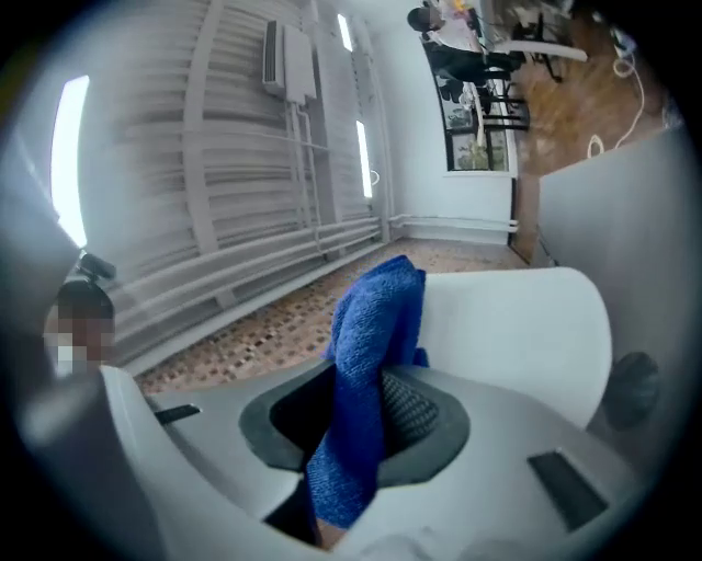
Tell me the distance from the camera to the spot at (x=299, y=147). In metres, please.

1.68 m

blue cloth visible? (yes/no)

yes

camera to the spot at (x=239, y=147) longer than camera to the spot at (x=422, y=201)? (yes/no)

no

